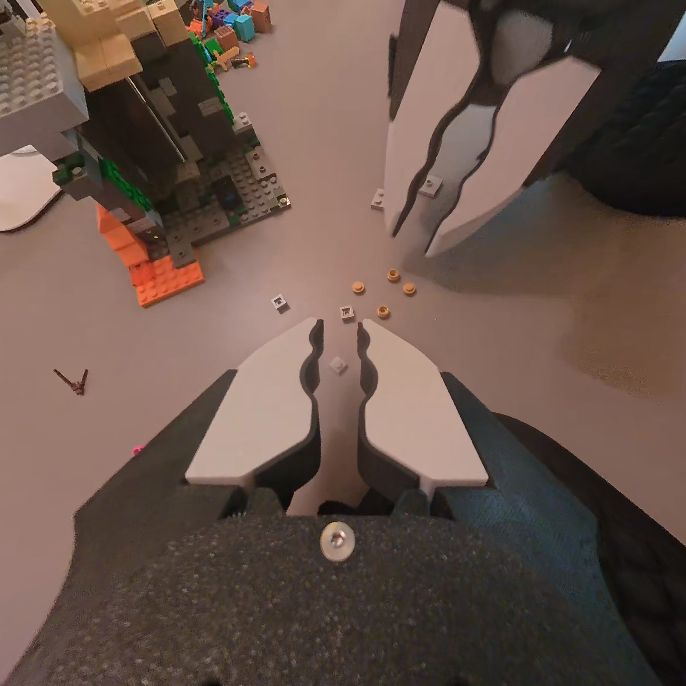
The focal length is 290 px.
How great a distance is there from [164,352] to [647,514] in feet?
0.901

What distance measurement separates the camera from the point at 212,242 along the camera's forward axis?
22.1 centimetres

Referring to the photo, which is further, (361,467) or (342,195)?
(342,195)

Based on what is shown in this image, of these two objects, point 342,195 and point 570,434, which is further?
point 342,195

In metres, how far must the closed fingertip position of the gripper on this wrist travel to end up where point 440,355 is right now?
0.070

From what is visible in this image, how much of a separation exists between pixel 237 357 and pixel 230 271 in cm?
6.8

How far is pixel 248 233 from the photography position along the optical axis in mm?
220

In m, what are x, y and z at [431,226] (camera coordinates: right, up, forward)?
(0.063, 0.083, 0.206)

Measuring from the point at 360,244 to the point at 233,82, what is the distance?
234 millimetres

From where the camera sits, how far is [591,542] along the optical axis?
0.395ft

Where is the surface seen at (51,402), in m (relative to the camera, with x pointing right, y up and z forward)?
(-0.192, -0.039, 0.190)

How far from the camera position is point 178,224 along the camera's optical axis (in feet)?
0.736

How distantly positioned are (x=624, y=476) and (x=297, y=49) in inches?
17.07

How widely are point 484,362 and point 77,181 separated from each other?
24.7 centimetres

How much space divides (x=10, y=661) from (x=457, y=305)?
305 mm

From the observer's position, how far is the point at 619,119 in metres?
0.195

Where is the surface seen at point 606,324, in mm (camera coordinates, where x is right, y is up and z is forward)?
(155, 11, 170)

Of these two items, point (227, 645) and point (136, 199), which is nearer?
point (227, 645)

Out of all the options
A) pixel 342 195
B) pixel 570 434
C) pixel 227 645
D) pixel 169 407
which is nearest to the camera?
pixel 227 645

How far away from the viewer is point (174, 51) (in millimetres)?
184

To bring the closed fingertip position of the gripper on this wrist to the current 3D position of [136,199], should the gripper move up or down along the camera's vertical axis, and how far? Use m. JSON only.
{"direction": "up", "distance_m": 0.086}

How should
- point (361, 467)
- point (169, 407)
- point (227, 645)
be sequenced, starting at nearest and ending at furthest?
point (227, 645)
point (361, 467)
point (169, 407)

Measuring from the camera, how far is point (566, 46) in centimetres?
11.3

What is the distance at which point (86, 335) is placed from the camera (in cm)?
20.5

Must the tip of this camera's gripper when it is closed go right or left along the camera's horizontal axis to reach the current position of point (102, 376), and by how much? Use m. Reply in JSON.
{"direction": "left", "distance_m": 0.160}

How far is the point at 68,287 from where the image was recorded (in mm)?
220

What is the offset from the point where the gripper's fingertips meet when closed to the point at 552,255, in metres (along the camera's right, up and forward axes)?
(0.138, 0.048, 0.045)
